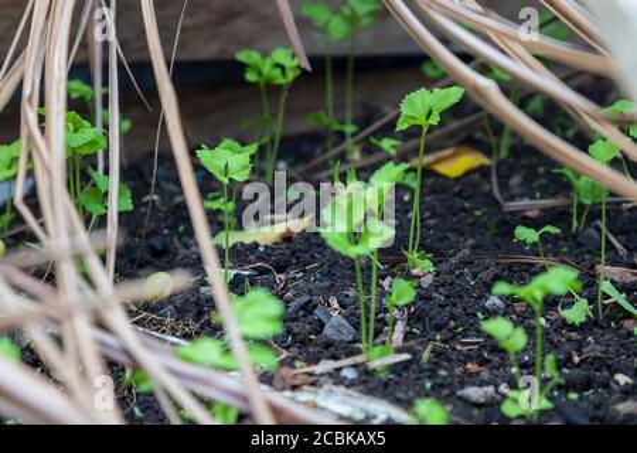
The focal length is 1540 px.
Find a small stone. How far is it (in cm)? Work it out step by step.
Pixel: (479, 395)
Edges: (456, 394), (498, 395)
Size in the image = √((498 − 456)² + (395 − 394)²) = 42 px
True size ≈ 1.3 cm
Depth = focal length × true size / size in the image = 1540 × 1.3 / 42 = 47.7 cm
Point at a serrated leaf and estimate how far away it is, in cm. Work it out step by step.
Pixel: (225, 164)
Edges: (197, 155), (249, 173)
Size in the image = √((249 − 197)² + (173 − 155)²) = 55 px
True size ≈ 1.9 cm
Depth = focal length × true size / size in the image = 1540 × 1.9 / 55 = 53.2 cm
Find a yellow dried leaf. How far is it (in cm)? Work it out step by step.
Pixel: (265, 232)
Edges: (215, 242), (309, 225)
Size in the image = √((309 − 215)² + (242 − 225)²) = 96 px
True size ≈ 3.7 cm
Depth = focal length × true size / size in the image = 1540 × 3.7 / 96 = 59.4 cm
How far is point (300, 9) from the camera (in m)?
0.720
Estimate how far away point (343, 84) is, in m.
0.761
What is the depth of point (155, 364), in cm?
42.4
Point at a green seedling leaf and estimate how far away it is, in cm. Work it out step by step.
Pixel: (541, 286)
Edges: (493, 293), (576, 279)
Size in the image = √((576 − 493)² + (293 − 279)²) = 84 px
True size ≈ 2.4 cm
Depth = focal length × true size / size in the image = 1540 × 2.4 / 84 = 44.0 cm
